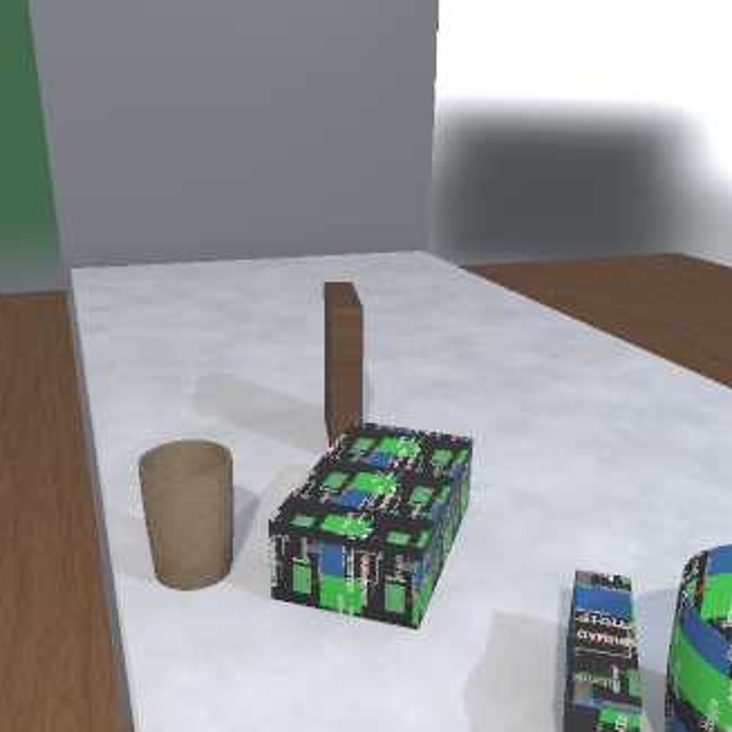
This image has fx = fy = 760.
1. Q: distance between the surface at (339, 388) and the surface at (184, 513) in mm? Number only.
184
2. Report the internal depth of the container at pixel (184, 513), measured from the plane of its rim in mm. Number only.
67
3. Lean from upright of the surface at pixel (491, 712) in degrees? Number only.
90
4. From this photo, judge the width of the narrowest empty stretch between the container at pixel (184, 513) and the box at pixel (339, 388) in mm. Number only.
136
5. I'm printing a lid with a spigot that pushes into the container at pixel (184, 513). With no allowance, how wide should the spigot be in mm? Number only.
46
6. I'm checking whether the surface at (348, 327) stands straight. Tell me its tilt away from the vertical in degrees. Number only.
0
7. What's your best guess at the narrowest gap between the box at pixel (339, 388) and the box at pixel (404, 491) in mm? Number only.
44
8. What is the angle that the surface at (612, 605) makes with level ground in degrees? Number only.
0
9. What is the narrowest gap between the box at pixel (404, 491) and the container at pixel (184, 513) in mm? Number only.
30
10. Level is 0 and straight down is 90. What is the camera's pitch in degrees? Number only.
19
